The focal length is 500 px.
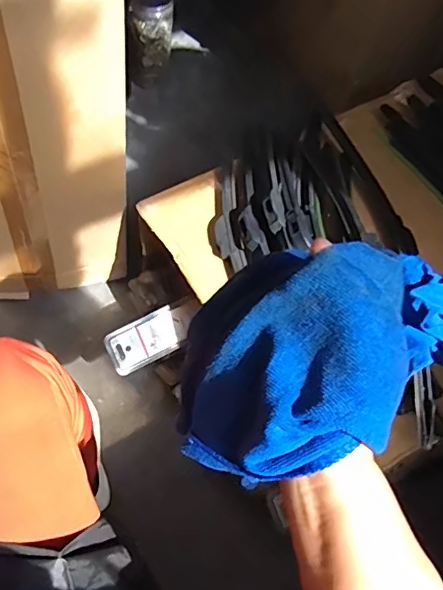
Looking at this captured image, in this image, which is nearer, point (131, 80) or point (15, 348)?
point (15, 348)

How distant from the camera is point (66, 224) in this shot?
83.2 cm

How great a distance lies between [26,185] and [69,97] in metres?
0.159

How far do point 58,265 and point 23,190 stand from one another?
203 millimetres

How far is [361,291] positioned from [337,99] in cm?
107.1

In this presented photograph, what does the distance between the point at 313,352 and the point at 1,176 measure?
599mm

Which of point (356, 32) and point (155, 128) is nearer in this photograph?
point (356, 32)

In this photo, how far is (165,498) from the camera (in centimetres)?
78.2

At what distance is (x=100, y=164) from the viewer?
2.457 feet

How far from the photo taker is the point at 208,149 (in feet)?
4.210

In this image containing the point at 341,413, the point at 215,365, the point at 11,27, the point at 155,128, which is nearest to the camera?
the point at 341,413

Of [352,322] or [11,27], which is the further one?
[11,27]

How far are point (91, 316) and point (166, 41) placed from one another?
28.63 inches

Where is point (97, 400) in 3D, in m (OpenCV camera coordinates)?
(-0.225, 0.191, 0.864)

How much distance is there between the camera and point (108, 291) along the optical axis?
0.993 m

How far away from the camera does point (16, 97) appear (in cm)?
61.0

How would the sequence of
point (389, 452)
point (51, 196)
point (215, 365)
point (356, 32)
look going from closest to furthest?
1. point (215, 365)
2. point (389, 452)
3. point (51, 196)
4. point (356, 32)

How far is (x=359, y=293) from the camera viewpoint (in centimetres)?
26.3

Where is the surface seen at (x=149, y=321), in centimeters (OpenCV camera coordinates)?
(-12.1, 4.5, 81.5)

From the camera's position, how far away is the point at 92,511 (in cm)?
41.0

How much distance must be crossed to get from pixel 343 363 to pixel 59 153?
58.4 cm

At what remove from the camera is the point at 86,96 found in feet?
2.138

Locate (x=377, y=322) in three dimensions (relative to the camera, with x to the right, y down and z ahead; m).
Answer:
(0.075, 0.015, 0.259)
